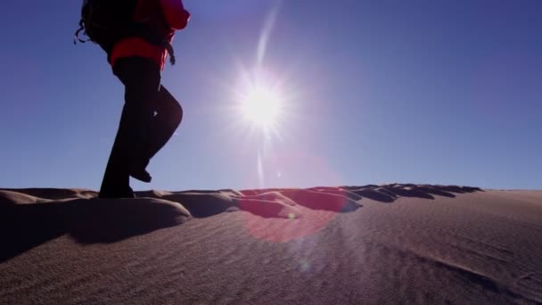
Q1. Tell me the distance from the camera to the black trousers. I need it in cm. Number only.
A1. 222

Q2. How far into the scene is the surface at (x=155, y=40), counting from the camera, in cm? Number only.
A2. 221

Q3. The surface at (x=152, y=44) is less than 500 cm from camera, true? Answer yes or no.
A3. yes

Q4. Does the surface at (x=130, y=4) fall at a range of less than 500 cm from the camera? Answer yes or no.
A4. yes

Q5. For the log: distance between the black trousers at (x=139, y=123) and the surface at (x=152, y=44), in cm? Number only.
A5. 46

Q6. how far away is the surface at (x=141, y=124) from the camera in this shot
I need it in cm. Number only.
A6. 223

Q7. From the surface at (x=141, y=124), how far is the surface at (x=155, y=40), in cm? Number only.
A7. 48

